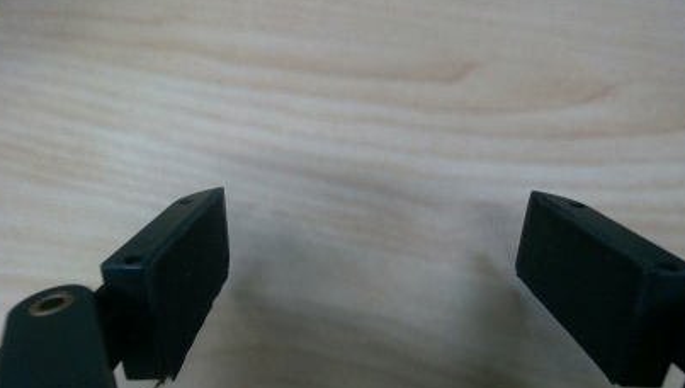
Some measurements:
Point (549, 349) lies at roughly 100mm from the camera.
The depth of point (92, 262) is 111mm.
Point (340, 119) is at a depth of 135mm.
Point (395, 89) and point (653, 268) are 100mm apart.
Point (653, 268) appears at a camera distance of 61mm.
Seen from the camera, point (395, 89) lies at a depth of 141mm.
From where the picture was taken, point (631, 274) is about 64mm away.
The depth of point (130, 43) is 153mm.
